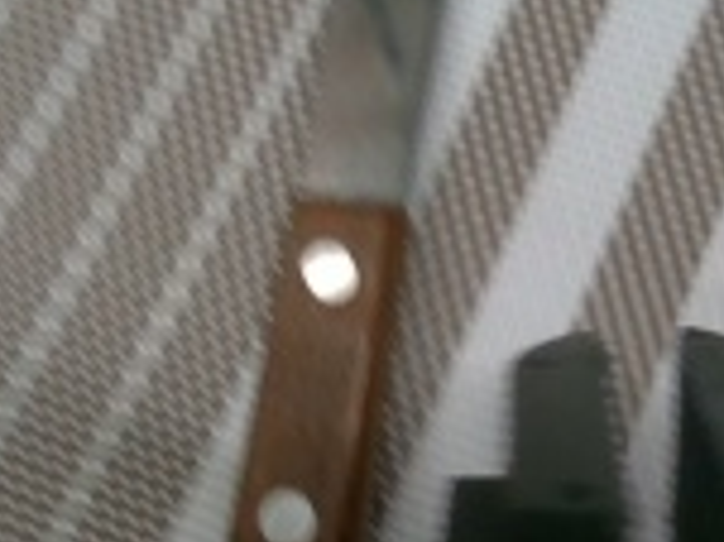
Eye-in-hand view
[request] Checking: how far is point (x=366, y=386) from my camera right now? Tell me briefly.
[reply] Approximately 11.6 centimetres.
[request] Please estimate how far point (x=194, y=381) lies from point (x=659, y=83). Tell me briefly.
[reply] approx 6.7 centimetres
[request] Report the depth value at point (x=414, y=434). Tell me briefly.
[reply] Maybe 12.1 centimetres.
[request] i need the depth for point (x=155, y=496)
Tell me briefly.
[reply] Roughly 12.4 centimetres from the viewpoint.
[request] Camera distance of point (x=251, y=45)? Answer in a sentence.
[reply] It's 13.7 centimetres away.
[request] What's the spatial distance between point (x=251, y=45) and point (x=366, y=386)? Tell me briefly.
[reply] ~4.8 centimetres
